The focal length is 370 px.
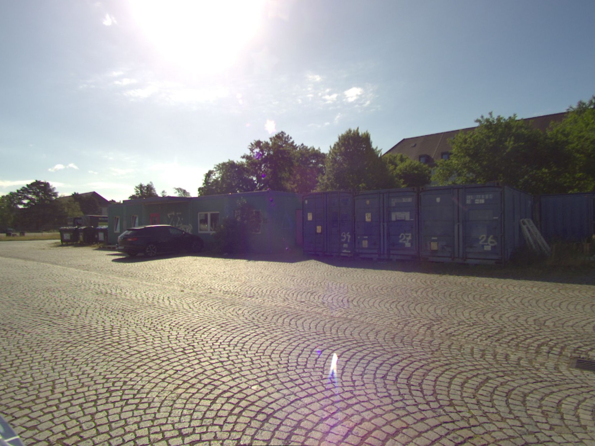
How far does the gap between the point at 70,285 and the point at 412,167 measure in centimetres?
5285

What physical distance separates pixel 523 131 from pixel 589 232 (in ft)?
50.4

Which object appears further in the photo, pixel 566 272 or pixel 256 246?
pixel 256 246

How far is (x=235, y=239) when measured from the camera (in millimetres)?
17746

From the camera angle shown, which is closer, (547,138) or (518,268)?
(518,268)

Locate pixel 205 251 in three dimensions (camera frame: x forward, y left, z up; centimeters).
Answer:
(1958, 492, -150)

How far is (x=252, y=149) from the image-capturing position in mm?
49429

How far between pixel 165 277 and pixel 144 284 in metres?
1.35

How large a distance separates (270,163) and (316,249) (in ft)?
110

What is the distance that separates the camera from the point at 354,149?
1715 inches

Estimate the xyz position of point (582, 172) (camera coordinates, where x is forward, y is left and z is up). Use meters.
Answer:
(30.93, -22.64, 3.89)

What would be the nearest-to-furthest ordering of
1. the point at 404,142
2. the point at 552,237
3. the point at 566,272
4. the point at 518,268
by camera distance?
the point at 566,272 → the point at 518,268 → the point at 552,237 → the point at 404,142

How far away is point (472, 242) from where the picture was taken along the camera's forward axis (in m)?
12.1

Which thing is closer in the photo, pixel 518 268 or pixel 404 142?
pixel 518 268

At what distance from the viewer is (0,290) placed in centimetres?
832

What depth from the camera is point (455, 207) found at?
40.7 feet

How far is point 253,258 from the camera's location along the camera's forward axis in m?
15.3

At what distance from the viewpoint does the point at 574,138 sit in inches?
1178

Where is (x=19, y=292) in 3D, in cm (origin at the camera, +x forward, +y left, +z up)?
(810, 633, -154)

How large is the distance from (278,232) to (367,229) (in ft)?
17.8

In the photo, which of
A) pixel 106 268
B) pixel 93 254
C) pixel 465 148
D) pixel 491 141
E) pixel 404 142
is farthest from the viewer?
pixel 404 142

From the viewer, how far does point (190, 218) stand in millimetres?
21232

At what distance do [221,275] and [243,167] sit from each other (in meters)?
40.8
